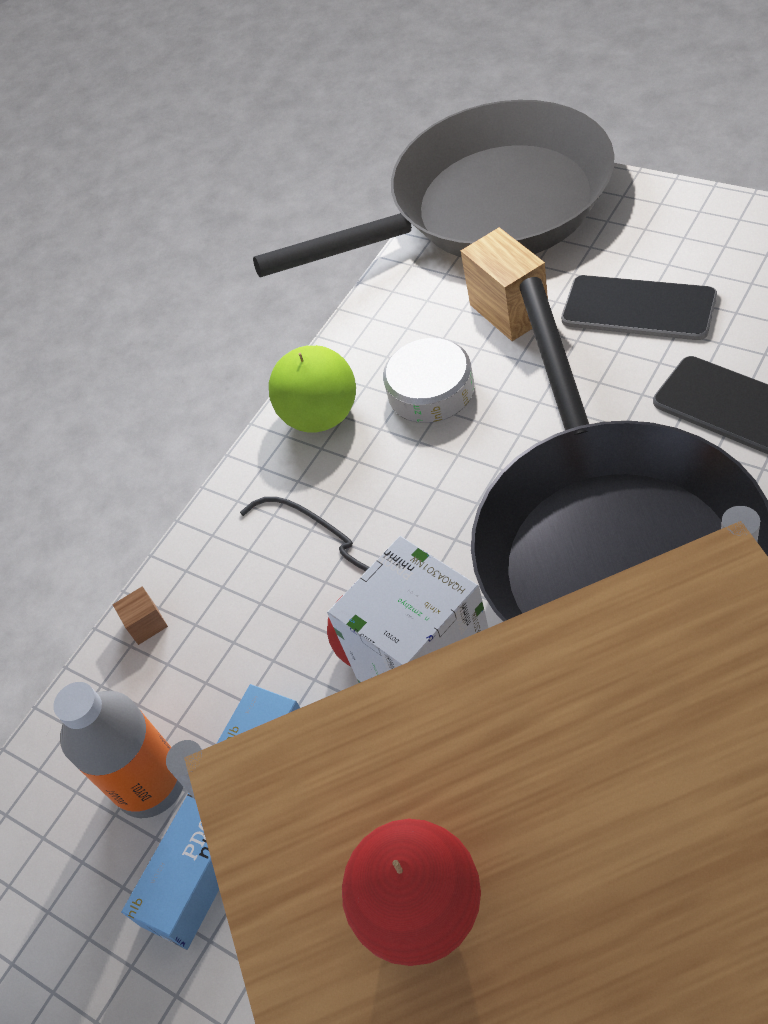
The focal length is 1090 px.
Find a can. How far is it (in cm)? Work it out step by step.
Location: (429, 380)
Opposite edges: (386, 391), (471, 369)
Apparent size = √((471 − 386)² + (391 − 369)²) = 88 px
True size ≈ 8.2 cm
Depth = focal length × true size ÷ apparent size = 1090 × 8.2 ÷ 88 = 101.6 cm
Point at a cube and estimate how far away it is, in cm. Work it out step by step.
Location: (140, 615)
Opposite edges: (127, 595), (152, 635)
Apparent size = √((152 − 127)² + (635 − 595)²) = 47 px
True size ≈ 4.1 cm
Depth = focal length × true size ÷ apparent size = 1090 × 4.1 ÷ 47 = 95.1 cm
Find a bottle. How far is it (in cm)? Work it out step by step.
Location: (116, 749)
Opposite edges: (87, 776), (146, 717)
Apparent size = √((146 − 87)² + (776 − 717)²) = 83 px
True size ≈ 5.8 cm
Depth = focal length × true size ÷ apparent size = 1090 × 5.8 ÷ 83 = 76.2 cm
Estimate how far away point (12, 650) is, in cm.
197.2
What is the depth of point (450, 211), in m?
1.209
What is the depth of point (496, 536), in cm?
92.5
